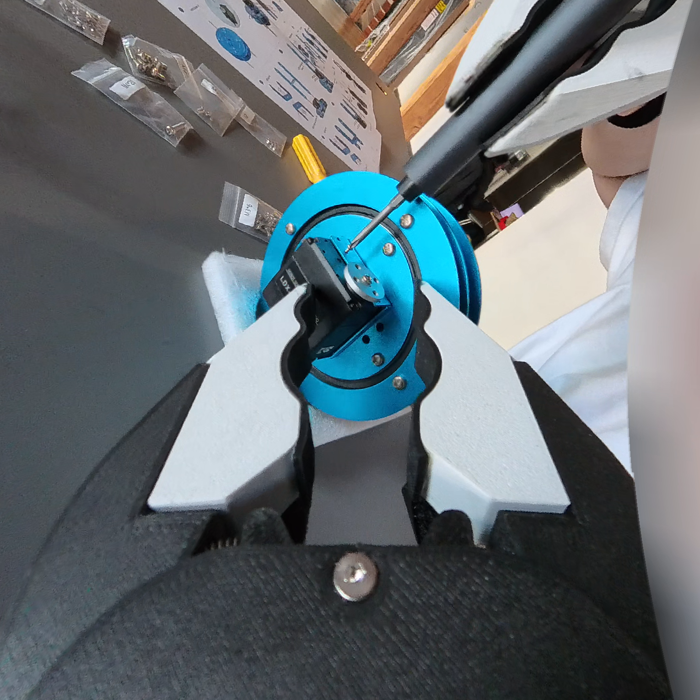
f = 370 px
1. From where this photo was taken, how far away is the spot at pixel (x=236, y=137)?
Around 299 millimetres
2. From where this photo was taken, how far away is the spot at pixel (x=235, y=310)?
Around 196 millimetres
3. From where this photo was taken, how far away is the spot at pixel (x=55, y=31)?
Around 219 millimetres
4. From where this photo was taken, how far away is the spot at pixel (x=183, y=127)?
Around 253 millimetres
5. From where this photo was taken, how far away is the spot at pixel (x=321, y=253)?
Around 147 millimetres
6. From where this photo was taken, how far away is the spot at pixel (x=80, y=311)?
Around 158 millimetres
